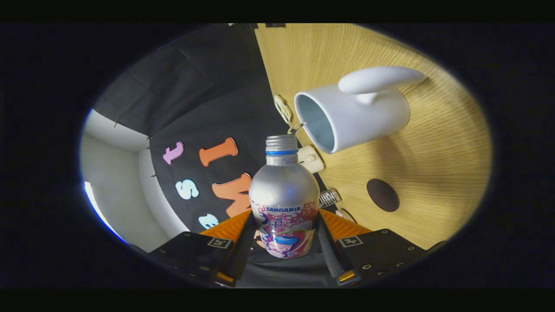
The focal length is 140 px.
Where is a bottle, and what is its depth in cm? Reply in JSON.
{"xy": [284, 192], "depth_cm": 9.4}
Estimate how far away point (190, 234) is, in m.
0.067
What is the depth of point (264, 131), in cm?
87.4
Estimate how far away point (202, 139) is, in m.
0.869
